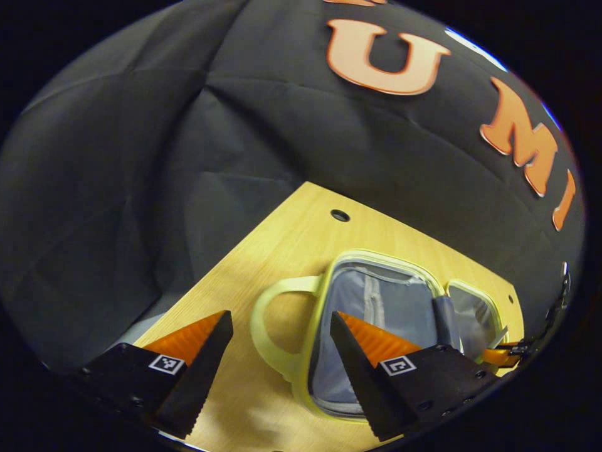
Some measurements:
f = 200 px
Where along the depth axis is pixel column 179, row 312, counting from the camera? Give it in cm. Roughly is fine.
22 centimetres.
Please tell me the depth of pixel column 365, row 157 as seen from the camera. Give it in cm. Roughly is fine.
That's 52 centimetres.
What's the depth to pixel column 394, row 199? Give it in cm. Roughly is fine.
57 centimetres or so.
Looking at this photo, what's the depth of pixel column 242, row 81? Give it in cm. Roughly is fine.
Maybe 45 centimetres.
